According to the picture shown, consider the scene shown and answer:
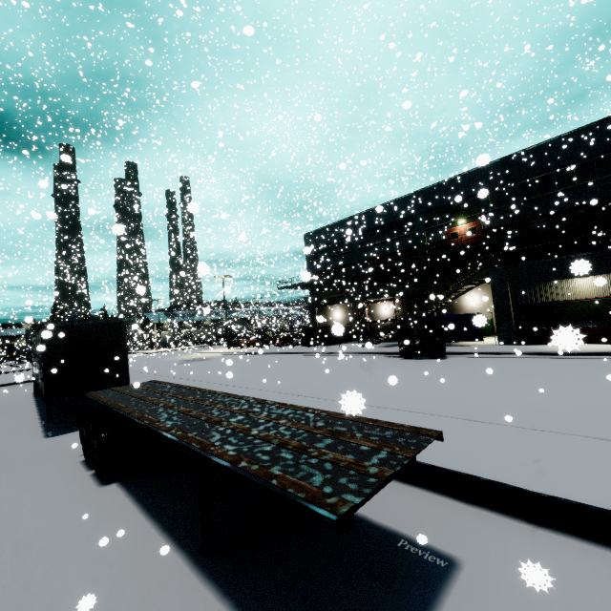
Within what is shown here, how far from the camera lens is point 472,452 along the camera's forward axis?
5.56 metres

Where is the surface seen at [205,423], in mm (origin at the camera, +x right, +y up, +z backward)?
(-1684, -1990, -5156)

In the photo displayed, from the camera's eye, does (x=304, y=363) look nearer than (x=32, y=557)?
No

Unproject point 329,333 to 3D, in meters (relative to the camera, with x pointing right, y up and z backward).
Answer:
(2.33, -2.69, -29.20)

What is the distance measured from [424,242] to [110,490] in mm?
31047

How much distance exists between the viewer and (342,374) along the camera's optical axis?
52.7 feet

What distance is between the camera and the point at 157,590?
3771mm

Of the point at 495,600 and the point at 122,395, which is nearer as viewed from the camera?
the point at 495,600

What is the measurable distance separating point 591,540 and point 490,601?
1824mm

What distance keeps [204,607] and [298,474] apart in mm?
2065

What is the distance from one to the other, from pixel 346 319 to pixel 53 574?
3526cm

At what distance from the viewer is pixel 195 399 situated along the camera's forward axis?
7.02m

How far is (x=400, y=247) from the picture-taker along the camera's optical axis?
3294 cm

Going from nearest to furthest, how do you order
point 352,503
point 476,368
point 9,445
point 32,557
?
point 352,503 → point 32,557 → point 9,445 → point 476,368

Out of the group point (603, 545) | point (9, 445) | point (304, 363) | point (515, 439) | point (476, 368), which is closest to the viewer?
point (603, 545)

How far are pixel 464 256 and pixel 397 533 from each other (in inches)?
1131

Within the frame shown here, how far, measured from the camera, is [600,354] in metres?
14.0

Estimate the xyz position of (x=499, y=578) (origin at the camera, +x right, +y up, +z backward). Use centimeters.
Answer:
(222, -311, -349)

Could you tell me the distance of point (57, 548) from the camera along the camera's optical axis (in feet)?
15.6

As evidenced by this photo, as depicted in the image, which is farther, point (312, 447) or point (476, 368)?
point (476, 368)

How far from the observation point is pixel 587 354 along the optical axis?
46.9ft

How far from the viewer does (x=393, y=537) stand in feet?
14.1

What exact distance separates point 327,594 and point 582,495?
3.56 metres
